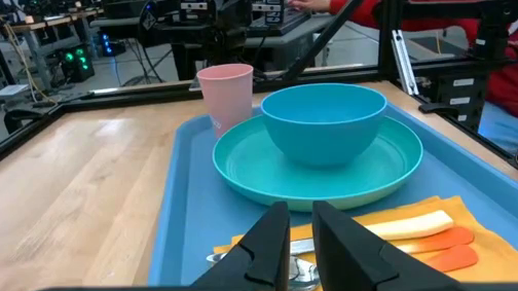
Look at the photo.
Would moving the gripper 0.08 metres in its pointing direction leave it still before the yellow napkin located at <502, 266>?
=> yes
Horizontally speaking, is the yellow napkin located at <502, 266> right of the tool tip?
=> yes
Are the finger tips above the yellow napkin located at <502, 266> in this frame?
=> yes
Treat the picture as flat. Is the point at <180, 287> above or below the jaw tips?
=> below
